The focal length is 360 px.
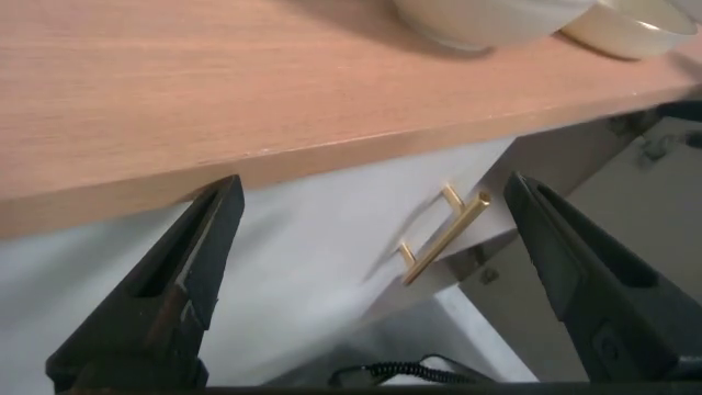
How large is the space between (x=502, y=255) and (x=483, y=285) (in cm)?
11.7

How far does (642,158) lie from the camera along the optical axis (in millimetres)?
515

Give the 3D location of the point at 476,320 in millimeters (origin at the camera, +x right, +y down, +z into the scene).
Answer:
(371, 348, 1033)

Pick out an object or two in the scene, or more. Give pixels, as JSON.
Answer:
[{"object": "bowl", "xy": [482, 22]}]

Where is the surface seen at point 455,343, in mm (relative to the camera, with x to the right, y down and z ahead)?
(293, 393, 976)

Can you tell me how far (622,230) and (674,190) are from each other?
99 millimetres

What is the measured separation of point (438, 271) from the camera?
0.938 meters

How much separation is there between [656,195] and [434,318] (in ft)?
2.051

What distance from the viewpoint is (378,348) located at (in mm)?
907

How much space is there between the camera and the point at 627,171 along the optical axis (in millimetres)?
535

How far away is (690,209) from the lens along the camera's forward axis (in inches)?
19.39

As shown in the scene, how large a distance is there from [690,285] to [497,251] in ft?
1.051

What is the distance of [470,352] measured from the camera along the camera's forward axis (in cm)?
97.3

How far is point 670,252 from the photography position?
0.530 m

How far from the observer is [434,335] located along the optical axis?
0.972 meters
